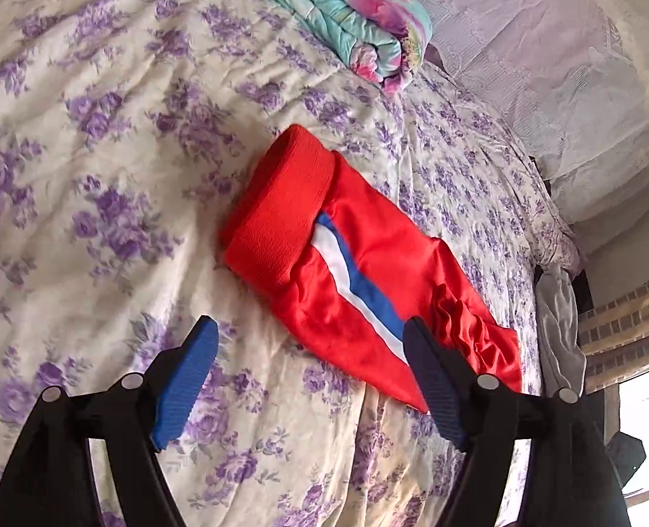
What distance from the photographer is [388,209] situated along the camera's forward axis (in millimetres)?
226

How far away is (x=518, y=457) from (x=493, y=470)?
1.774 ft

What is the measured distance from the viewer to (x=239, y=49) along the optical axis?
0.780 feet

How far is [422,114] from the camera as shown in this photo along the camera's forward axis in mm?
525

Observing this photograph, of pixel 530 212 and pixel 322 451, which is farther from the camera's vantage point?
pixel 530 212

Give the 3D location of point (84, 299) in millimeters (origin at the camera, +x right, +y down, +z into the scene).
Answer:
(-108, 19, 106)

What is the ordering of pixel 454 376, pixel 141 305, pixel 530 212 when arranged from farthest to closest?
pixel 530 212
pixel 141 305
pixel 454 376

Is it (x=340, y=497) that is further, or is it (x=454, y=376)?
(x=340, y=497)

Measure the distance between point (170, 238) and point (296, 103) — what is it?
0.192 meters

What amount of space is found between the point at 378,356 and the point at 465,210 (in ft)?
1.280

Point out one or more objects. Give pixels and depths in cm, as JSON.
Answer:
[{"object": "bed", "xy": [65, 127], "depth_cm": 11.5}]

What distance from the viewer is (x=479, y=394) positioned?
0.068 meters

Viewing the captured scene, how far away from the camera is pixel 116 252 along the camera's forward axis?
0.124m

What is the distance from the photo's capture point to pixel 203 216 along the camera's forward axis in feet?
0.544

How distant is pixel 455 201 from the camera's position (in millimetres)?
471

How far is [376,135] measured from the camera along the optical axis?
0.329m

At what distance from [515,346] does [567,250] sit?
752 millimetres

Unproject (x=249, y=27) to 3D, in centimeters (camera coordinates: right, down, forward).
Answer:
(-8.2, -26.5, 25.9)
